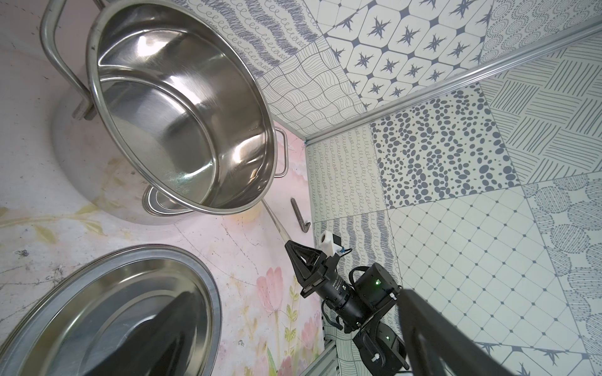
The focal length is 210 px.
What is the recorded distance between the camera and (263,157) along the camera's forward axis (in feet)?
1.318

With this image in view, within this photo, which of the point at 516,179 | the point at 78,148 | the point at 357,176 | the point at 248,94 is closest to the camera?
the point at 78,148

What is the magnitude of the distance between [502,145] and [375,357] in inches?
24.82

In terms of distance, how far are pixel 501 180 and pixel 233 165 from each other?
28.08 inches

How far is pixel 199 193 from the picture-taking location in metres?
0.423

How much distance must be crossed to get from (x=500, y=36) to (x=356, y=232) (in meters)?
0.659

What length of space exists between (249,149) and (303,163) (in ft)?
1.427

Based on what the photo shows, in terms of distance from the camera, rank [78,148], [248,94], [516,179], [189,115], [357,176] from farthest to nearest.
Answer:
[357,176] → [516,179] → [189,115] → [248,94] → [78,148]

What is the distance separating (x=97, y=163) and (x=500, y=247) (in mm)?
880

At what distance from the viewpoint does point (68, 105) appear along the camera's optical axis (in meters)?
0.284

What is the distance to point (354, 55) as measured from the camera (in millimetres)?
567

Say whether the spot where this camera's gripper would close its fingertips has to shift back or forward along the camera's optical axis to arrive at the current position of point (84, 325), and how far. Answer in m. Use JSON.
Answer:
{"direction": "forward", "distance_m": 0.156}

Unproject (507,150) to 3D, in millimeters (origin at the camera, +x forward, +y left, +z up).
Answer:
(588, -587, 85)

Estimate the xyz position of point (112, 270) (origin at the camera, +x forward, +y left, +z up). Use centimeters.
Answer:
(28.7, 25.0, -11.2)

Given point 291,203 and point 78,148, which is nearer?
point 78,148

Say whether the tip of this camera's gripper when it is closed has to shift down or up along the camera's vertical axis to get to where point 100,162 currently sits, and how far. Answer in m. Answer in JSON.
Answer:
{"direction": "up", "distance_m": 0.078}

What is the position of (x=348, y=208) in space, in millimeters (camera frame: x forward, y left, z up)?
(813, -199, -92)

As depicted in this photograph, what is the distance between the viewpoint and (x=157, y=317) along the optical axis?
76mm

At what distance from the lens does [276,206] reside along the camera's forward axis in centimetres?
63.1

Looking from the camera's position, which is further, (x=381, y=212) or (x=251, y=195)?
(x=381, y=212)

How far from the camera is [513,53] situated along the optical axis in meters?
0.599

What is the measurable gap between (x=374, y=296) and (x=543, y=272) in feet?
1.503

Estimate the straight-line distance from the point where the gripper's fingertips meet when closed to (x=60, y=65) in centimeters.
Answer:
23.2

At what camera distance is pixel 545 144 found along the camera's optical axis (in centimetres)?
54.8

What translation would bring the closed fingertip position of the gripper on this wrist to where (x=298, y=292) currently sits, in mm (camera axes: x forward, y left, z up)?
(538, -3, -255)

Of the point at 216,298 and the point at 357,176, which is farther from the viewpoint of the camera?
the point at 357,176

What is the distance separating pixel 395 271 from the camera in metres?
0.685
